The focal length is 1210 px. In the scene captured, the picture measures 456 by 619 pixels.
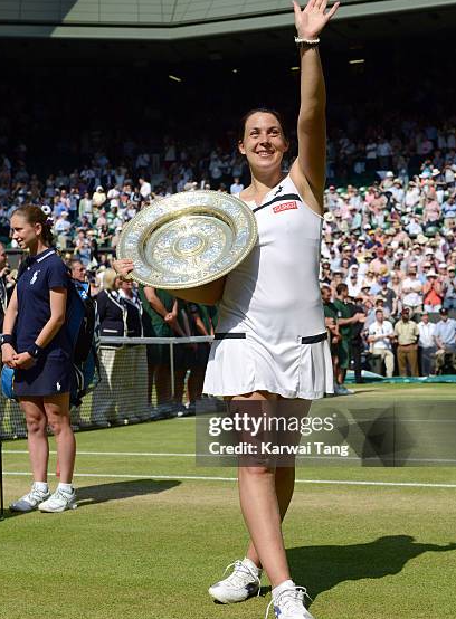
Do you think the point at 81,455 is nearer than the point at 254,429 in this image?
No

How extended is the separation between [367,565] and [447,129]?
34.3 metres

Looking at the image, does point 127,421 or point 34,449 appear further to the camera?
point 127,421

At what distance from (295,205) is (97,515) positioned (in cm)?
348

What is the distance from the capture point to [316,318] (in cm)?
554

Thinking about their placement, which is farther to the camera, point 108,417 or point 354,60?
point 354,60

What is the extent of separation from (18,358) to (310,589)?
3.39 m

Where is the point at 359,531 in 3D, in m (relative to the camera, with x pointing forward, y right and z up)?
(7.30, 0.79, -1.34)

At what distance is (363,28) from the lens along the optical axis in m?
41.3

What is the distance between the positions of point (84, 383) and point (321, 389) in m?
4.68

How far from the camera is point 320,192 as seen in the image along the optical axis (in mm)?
5576

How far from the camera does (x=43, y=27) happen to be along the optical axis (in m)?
42.7

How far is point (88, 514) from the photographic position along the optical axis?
8204mm

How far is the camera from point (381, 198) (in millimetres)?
35449

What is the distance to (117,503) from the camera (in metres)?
8.68

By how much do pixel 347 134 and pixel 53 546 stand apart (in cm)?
3653

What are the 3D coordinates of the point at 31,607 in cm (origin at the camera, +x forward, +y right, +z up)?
(541, -88, -134)

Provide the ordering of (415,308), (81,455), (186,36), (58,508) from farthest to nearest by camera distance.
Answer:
(186,36) → (415,308) → (81,455) → (58,508)

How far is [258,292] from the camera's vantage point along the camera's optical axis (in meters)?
5.45

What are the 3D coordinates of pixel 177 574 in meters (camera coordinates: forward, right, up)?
(6.08, -0.26, -1.34)

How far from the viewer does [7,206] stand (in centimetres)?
4307

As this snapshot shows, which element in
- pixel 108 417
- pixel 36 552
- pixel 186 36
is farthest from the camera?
pixel 186 36

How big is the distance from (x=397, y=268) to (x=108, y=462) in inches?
828
